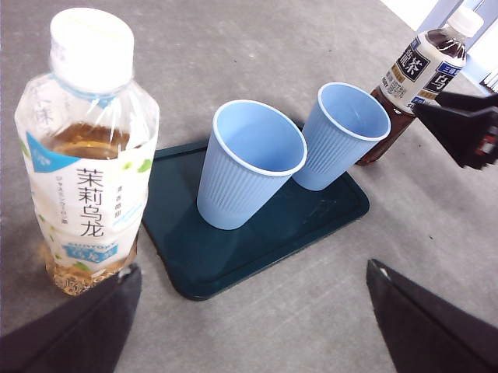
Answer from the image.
Query: Work out the vector from the gripper's fingertips to the bottle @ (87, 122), giving x, y, z in millimeters along the camera axes x right, y down, z forward.
Result: (-72, -57, 27)
